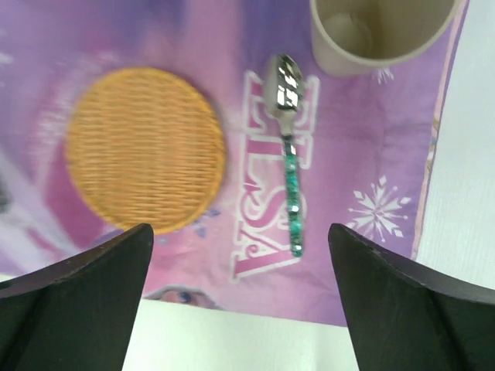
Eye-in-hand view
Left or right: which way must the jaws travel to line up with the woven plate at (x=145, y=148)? left
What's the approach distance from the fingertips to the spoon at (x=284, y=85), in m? 0.184m
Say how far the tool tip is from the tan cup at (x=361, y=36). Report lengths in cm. 25.3cm
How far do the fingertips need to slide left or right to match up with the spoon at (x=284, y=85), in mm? right: 40mm
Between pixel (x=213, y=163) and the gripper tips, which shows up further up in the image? pixel (x=213, y=163)
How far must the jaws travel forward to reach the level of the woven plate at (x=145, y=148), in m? 0.169m
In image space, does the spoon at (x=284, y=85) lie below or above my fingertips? above
